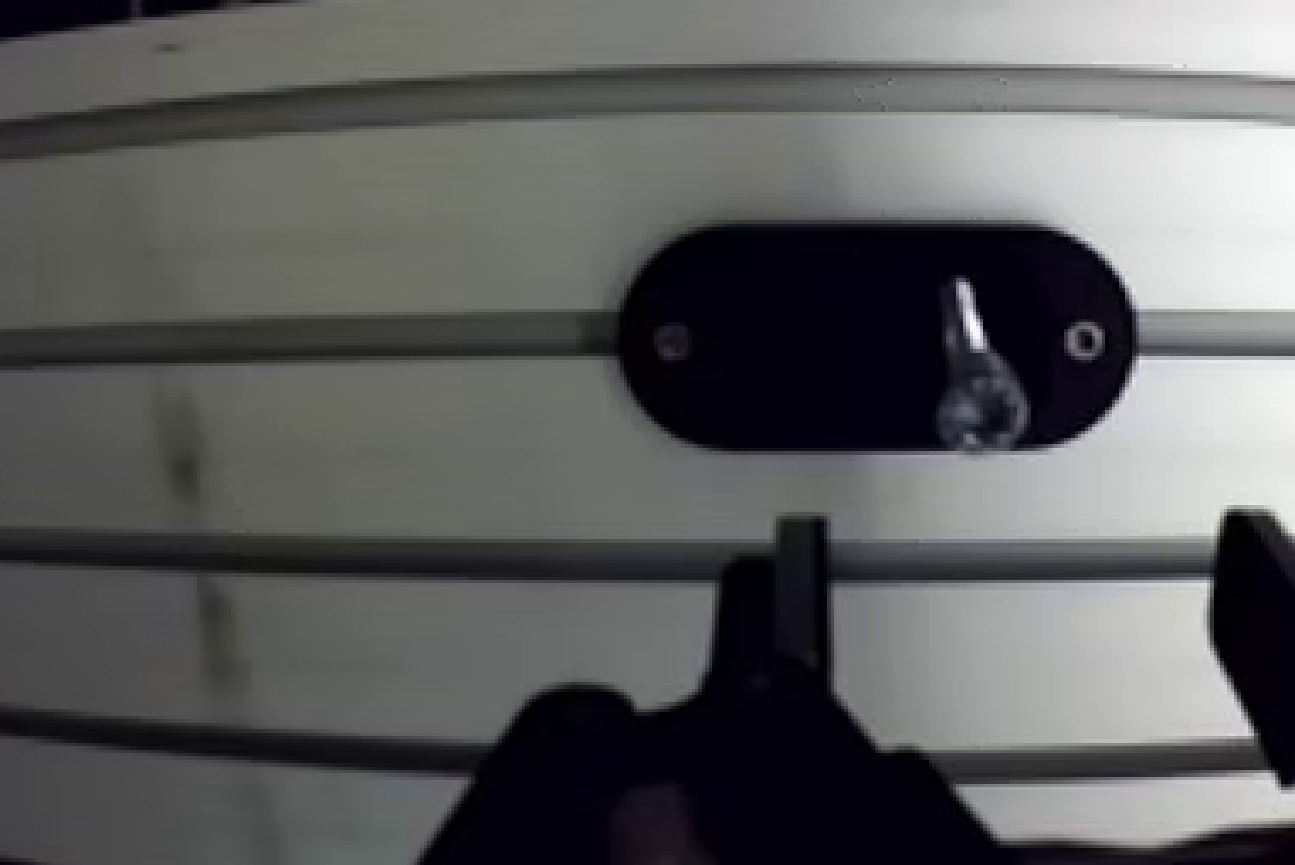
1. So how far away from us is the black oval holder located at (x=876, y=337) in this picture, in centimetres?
25.3 centimetres
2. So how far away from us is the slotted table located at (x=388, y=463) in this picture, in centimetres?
27.6 centimetres
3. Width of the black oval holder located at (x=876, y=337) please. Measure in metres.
0.045 metres
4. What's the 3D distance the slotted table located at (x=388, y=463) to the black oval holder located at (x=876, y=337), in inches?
4.3 inches
